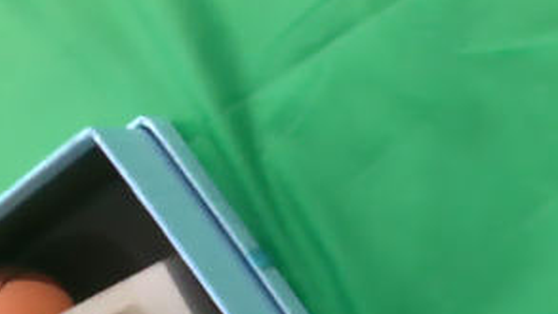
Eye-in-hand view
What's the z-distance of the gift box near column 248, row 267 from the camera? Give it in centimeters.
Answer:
38 cm
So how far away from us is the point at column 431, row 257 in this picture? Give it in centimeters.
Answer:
38 cm
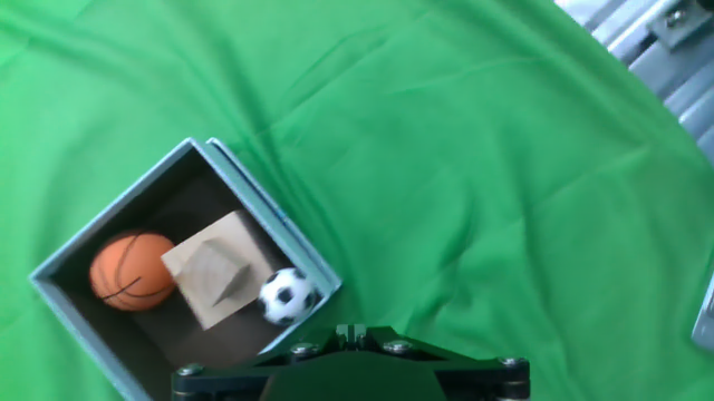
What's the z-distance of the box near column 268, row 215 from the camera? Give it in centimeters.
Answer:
37 cm
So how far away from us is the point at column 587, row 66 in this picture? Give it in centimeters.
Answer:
40 cm
